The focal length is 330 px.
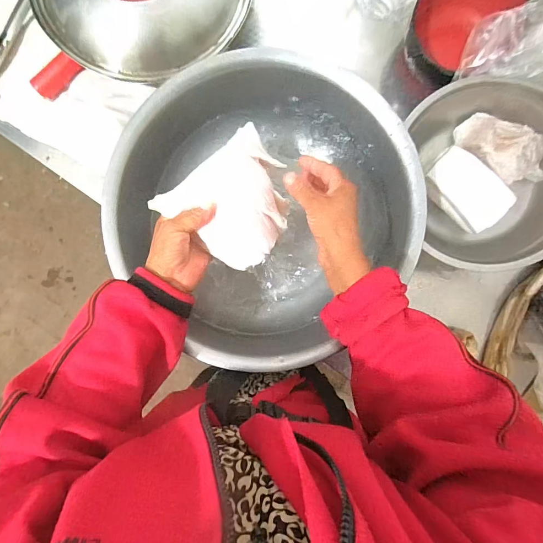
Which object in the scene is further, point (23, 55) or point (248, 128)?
point (23, 55)

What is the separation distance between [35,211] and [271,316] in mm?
1349

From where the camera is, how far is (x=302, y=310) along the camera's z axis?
1.628 ft

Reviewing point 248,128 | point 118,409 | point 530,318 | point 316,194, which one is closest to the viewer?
point 118,409

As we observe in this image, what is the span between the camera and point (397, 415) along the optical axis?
0.299 metres

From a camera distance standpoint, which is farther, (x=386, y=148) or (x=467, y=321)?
(x=467, y=321)

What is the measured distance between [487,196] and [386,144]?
15.7 centimetres

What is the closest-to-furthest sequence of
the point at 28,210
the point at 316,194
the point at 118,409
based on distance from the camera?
the point at 118,409
the point at 316,194
the point at 28,210

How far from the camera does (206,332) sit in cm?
47.8

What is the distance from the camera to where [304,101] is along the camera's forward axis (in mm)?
481

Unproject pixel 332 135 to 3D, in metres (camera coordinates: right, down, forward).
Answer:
(0.085, -0.192, 0.481)

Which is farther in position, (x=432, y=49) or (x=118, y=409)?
(x=432, y=49)

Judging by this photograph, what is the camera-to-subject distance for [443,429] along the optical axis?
288mm

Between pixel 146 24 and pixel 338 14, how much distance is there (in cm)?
31.2

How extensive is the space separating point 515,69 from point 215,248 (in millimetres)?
430

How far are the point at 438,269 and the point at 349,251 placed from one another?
25.6cm

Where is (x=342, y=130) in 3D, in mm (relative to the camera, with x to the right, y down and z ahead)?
(97, -195, 474)

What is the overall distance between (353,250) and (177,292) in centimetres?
19.5

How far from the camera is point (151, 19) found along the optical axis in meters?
0.455

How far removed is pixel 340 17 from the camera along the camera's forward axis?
0.566 meters

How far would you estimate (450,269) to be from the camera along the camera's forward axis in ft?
1.725

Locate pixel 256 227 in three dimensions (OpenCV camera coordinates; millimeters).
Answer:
(-19, -52, 397)

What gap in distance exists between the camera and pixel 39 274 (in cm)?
133.7
